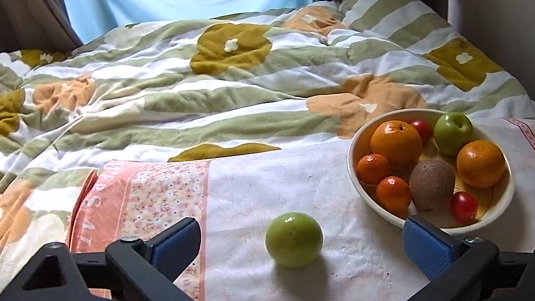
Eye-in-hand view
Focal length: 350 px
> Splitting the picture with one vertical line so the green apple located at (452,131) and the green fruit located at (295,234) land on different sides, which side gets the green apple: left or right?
right
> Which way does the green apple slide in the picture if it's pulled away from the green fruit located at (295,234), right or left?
right
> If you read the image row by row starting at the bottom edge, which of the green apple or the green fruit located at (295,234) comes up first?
the green fruit
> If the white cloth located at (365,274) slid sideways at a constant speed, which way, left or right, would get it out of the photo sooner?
right
